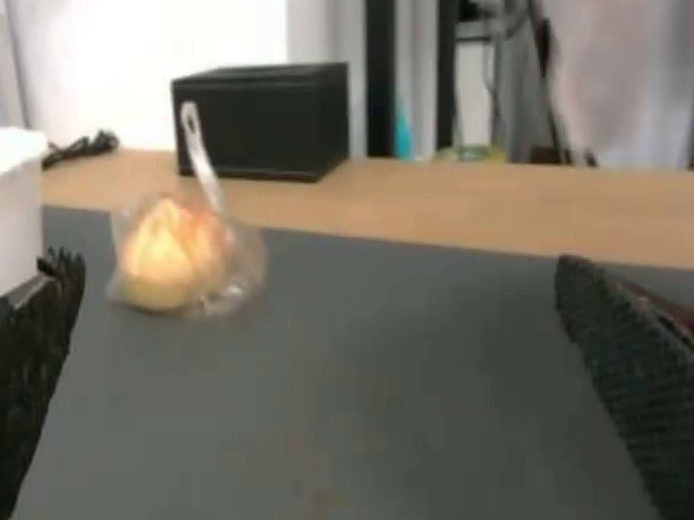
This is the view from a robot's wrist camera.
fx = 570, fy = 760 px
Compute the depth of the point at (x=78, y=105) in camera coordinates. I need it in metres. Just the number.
0.927

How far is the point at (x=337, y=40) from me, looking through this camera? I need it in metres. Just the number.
0.953

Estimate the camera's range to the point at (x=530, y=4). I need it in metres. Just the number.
2.483

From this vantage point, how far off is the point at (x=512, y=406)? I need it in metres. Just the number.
0.327

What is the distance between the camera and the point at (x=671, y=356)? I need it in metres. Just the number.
0.095

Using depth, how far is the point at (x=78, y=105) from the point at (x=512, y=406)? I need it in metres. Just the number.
0.857

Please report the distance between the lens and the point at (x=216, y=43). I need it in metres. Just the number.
0.824

